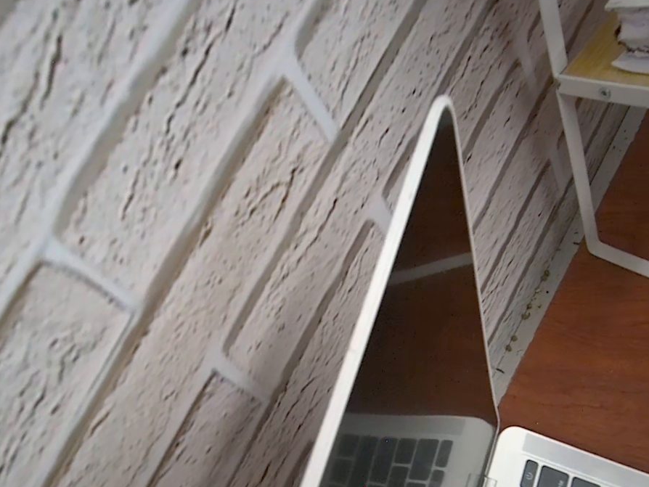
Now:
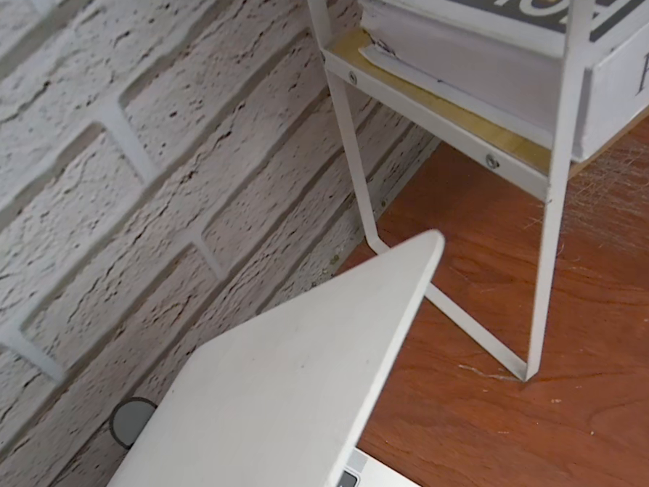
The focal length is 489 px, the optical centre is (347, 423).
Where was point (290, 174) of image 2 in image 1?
[508, 207]
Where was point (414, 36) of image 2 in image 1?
out of view
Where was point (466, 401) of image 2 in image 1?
out of view
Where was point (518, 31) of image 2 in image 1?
out of view
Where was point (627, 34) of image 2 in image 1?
out of view
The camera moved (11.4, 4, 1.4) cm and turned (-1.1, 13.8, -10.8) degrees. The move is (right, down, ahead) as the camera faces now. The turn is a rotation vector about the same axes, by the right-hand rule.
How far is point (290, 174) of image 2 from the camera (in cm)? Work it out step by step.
Same point in image 1: (508, 207)
Lens distortion: small, but non-square pixels can throw off triangulation
Depth ≈ 42.1 cm
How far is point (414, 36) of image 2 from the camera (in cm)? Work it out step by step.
Same point in image 1: out of view, so can't triangulate
Depth ≈ 26.6 cm
